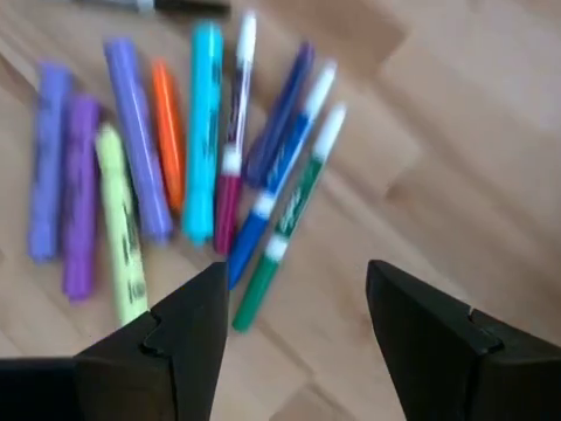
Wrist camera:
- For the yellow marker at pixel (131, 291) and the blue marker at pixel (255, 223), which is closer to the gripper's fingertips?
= blue marker
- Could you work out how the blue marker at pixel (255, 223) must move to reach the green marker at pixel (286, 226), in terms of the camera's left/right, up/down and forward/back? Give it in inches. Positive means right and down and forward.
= +0.7, +0.1, +0.0
